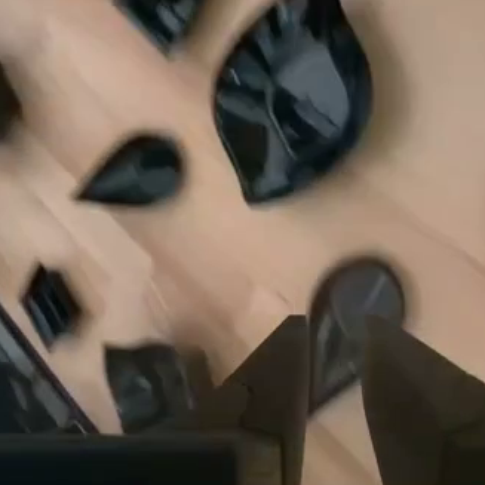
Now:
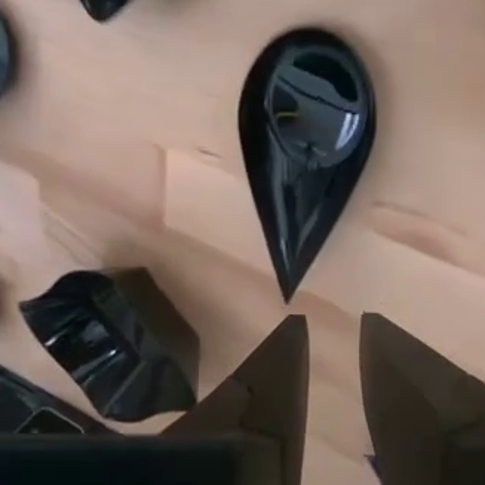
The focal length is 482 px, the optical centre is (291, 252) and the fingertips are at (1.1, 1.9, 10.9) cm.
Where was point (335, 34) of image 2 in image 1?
[388, 266]
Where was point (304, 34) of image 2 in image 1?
[369, 260]
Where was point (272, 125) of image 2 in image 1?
[331, 308]
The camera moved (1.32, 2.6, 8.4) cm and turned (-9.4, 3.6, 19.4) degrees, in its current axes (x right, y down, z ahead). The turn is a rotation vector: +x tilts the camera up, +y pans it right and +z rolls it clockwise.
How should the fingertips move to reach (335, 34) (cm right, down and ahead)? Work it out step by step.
Match in image 1: (388, 266)
Lens distortion: small
Without the rotation = (388, 266) rotated by (9.4, -3.6, -19.4) degrees = (344, 160)
Parallax in y = 160 − 34 = 126 px
Pixels from centre = 160 − 252 = -92 px
Depth = (focal length × move down − pixels from centre × move ahead) ÷ parallax = (482 × 2.6 − (-92) × 8.4) ÷ 126 = (1253.2 − (-772.8)) ÷ 126 = 2026 ÷ 126 = 16.1 cm
Right of the camera = (x − centre x) × depth ÷ focal length = (335 − 291) × 16.1 ÷ 482 = 1.5 cm
Down from the camera = (y − centre y) × depth ÷ focal length = (34 − 252) × 16.1 ÷ 482 = -7.3 cm
Offset = (right, down, depth) − fingertips = (1.5, -7.3, 16.1) − (1.1, 1.9, 10.9) = (0.4, -9.2, 5.2) cm
Between the fingers? no
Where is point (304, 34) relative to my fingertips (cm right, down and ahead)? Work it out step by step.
Match in image 1: (369, 260)
Lens distortion: small
Without the rotation = (369, 260) rotated by (9.4, -3.6, -19.4) degrees = (324, 161)
Parallax in y = 161 − 34 = 127 px
Pixels from centre = 161 − 252 = -91 px
Depth = (focal length × move down − pixels from centre × move ahead) ÷ parallax = (482 × 2.6 − (-91) × 8.4) ÷ 127 = (1253.2 − (-764.4)) ÷ 127 = 2017.6 ÷ 127 = 15.9 cm
Right of the camera = (x − centre x) × depth ÷ focal length = (304 − 291) × 15.9 ÷ 482 = 0.4 cm
Down from the camera = (y − centre y) × depth ÷ focal length = (34 − 252) × 15.9 ÷ 482 = -7.2 cm
Offset = (right, down, depth) − fingertips = (0.4, -7.2, 15.9) − (1.1, 1.9, 10.9) = (-0.7, -9.1, 5.0) cm
Between the fingers? no
